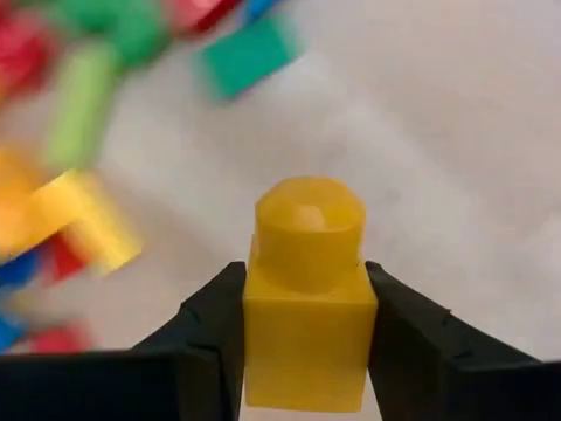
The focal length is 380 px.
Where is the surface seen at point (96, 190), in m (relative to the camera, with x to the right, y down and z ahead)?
(-0.127, -0.014, 0.257)

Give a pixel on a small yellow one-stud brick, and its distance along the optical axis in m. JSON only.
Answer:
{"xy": [306, 306], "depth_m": 0.081}

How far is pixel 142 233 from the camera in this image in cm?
27.0

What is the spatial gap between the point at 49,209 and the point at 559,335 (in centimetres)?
41.0

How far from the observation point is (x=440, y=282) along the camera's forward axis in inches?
11.75

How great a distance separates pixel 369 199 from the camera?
274 mm

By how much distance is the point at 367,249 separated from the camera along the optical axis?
0.29 metres

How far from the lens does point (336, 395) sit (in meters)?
0.09

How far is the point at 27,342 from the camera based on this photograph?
276 millimetres

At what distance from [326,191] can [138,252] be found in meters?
0.22

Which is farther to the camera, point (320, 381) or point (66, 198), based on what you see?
point (66, 198)

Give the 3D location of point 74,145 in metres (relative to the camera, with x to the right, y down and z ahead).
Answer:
(-0.131, -0.041, 0.237)

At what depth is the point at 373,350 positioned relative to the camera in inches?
3.43

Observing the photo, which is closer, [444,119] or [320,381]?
[320,381]

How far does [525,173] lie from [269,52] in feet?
0.66

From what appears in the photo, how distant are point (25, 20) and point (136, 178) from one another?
111mm

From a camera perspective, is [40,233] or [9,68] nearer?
[9,68]

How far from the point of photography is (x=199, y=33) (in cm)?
23.0
